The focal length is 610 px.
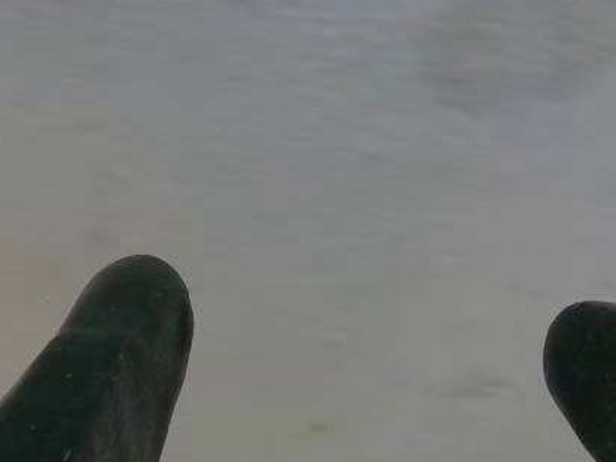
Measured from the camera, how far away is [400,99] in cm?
17.6

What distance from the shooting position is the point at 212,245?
0.19m

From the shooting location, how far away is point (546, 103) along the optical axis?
0.19 metres

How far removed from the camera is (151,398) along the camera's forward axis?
0.263 ft

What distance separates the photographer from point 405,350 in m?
0.23

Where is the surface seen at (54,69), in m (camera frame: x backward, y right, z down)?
(-0.152, -0.061, -0.039)

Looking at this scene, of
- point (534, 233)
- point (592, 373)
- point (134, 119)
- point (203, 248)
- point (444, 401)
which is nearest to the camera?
point (592, 373)

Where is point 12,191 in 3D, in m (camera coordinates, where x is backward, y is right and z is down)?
(-0.166, -0.079, -0.010)

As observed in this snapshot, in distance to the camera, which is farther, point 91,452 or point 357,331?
point 357,331

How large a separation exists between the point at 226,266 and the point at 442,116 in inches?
3.19

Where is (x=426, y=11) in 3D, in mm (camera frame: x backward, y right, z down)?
(-163, 32, -58)

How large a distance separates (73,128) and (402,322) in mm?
131

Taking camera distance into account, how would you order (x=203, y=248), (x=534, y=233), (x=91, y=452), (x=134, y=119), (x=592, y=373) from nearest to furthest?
(x=91, y=452)
(x=592, y=373)
(x=134, y=119)
(x=203, y=248)
(x=534, y=233)

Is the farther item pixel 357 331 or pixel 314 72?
pixel 357 331

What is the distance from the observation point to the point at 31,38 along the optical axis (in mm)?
148

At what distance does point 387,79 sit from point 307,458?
0.17 metres

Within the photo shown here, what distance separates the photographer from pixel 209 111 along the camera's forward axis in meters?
0.17

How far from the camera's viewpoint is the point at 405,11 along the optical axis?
162 mm

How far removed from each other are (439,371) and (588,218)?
85mm

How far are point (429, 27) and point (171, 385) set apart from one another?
0.395 ft

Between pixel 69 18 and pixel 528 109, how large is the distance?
130mm

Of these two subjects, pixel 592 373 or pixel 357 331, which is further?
pixel 357 331

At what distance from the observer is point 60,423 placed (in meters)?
0.06
